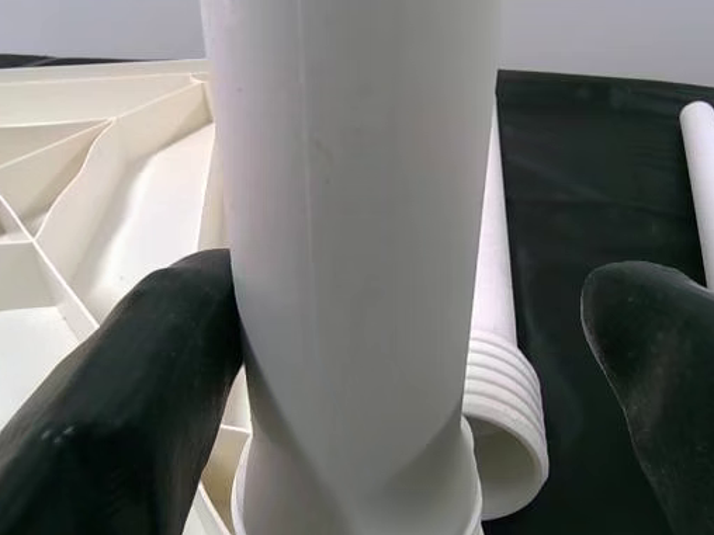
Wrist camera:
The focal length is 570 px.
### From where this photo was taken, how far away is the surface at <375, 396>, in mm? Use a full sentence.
The image puts the surface at <375, 396> at a depth of 76 mm.

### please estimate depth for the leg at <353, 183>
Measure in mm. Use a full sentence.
Relative to the camera, the leg at <353, 183> sits at a depth of 63 mm.

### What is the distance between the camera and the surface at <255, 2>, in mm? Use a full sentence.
From where the picture was taken, the surface at <255, 2> is about 58 mm away.

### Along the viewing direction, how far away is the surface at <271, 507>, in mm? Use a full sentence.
Relative to the camera, the surface at <271, 507> sits at a depth of 90 mm.

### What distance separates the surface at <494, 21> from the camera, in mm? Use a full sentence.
The distance from the camera to the surface at <494, 21> is 64 mm.

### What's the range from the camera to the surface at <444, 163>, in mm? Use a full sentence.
The distance from the camera to the surface at <444, 163> is 65 mm.

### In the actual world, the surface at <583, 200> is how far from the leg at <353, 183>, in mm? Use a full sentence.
Taking depth into account, the surface at <583, 200> and the leg at <353, 183> are 369 mm apart.

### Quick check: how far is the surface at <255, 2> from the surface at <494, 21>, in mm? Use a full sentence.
Taking depth into account, the surface at <255, 2> and the surface at <494, 21> are 27 mm apart.

